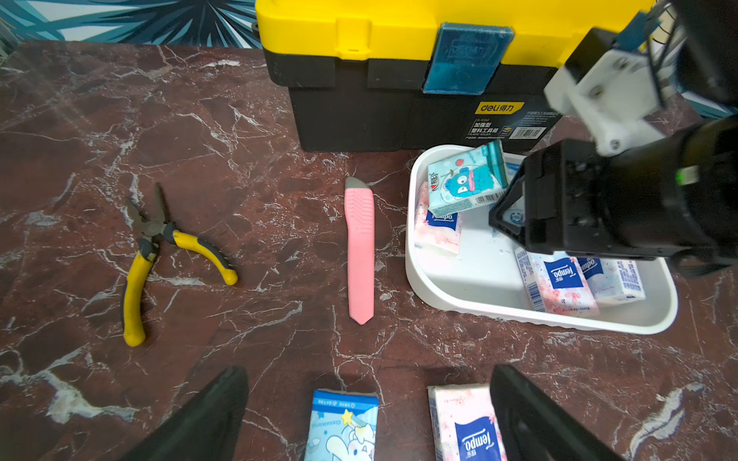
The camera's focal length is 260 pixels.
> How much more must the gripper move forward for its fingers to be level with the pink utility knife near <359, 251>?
About 17.4cm, forward only.
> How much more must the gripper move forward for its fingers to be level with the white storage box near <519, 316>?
About 9.2cm, forward only.
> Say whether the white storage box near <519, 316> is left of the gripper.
No
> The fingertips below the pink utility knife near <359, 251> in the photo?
Yes.
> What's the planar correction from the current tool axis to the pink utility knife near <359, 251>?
It's 0.9cm left and 5.6cm down in the gripper's frame.
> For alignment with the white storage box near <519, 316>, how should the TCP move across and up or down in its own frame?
To center the white storage box near <519, 316> on the tool axis, the gripper moves 12.1cm right and 6.3cm down.
